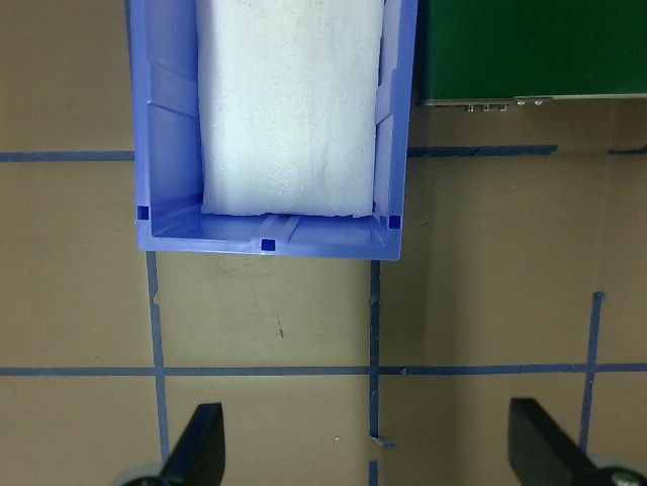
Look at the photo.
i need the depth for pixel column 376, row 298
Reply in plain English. The camera depth at pixel column 376, row 298 is 509 millimetres.
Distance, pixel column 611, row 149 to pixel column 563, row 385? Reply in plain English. The segment joining pixel column 611, row 149 and pixel column 563, row 385 has a length of 262 millimetres.
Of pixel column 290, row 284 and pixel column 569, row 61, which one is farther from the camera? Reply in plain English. For pixel column 569, row 61 versus pixel column 290, row 284, the deeper object is pixel column 290, row 284.
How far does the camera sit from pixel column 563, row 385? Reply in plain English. Measured from the camera, pixel column 563, row 385 is 526 millimetres away.
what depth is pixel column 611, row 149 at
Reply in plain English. The distance between the camera and pixel column 611, row 149 comes out to 478 millimetres.
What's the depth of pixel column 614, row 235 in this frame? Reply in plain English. The distance between the camera and pixel column 614, row 235 comes out to 495 millimetres.
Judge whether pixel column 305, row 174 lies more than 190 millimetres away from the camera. Yes.
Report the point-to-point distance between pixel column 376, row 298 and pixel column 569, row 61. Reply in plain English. The segment joining pixel column 376, row 298 and pixel column 569, row 61 has a length of 286 millimetres.
